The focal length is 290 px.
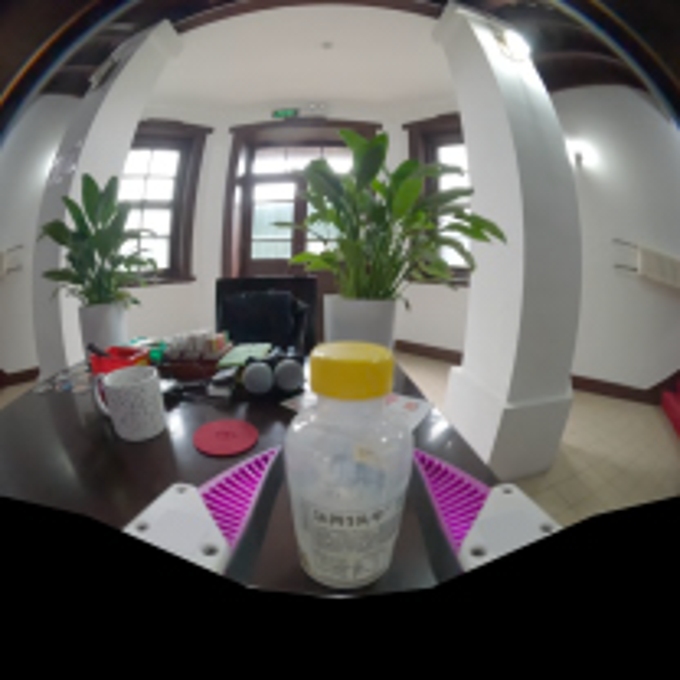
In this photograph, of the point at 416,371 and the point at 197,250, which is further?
the point at 197,250

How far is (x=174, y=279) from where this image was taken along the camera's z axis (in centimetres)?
294.4

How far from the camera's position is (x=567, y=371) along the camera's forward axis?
100.5 centimetres

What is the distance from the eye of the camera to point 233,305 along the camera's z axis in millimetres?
1030

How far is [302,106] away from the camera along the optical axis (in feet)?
8.861

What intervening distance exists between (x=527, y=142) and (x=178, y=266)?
141.31 inches

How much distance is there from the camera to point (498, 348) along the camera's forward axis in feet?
3.558

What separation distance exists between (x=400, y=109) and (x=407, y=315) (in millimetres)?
2784

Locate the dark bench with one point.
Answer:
(57, 449)

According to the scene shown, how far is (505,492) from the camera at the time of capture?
3.52 inches

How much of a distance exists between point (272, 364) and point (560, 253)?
1.159 m

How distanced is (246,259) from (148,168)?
1.919m

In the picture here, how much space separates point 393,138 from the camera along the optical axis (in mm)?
2866

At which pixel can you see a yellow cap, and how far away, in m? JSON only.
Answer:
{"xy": [354, 371], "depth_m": 0.115}

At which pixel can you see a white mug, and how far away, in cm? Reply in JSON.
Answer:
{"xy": [132, 397], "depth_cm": 27.9}

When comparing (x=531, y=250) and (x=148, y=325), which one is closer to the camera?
(x=531, y=250)

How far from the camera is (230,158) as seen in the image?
9.307 ft

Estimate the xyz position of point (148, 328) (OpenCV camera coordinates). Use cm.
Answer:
(-224.9, -13.3, 281.7)

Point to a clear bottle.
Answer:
(351, 465)

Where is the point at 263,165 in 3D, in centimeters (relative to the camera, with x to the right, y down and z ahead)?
(-103.2, -234.3, 321.8)
